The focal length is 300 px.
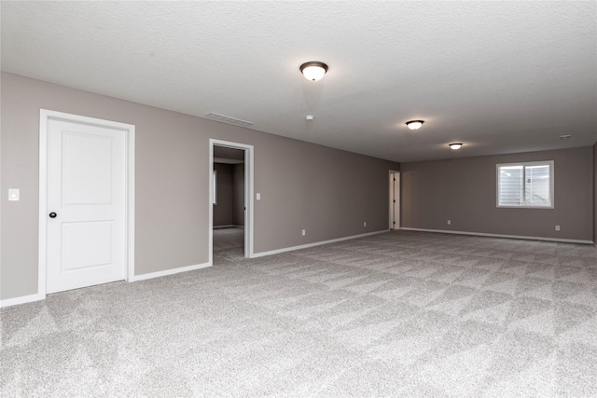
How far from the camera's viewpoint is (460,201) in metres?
9.26

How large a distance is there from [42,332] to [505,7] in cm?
432

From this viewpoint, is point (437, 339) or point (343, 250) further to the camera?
point (343, 250)

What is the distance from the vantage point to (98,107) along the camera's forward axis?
3.78 m

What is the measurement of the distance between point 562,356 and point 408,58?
2660 mm

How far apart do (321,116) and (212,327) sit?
11.3ft

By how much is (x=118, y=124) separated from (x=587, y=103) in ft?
20.5

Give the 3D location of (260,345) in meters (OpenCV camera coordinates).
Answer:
(-0.29, 1.11, 2.30)

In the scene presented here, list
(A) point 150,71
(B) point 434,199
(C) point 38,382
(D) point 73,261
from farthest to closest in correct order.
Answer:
(B) point 434,199
(D) point 73,261
(A) point 150,71
(C) point 38,382

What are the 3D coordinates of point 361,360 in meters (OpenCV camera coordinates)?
(0.43, 1.11, 2.09)

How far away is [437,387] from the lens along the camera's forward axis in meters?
1.79

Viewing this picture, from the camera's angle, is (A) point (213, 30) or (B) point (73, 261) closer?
(A) point (213, 30)

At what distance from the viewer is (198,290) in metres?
3.66

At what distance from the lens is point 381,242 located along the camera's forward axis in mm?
7402

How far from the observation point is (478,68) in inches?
119

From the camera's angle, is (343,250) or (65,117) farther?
(343,250)

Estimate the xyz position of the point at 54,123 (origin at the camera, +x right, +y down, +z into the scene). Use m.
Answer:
(-2.85, -0.88, 3.53)

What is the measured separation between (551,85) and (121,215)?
5536mm

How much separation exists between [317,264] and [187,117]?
313cm

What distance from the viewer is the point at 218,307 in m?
3.10

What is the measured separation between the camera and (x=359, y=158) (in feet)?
28.0

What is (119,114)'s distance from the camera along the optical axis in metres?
3.96

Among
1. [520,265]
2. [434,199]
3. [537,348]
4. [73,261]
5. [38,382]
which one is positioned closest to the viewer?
[38,382]
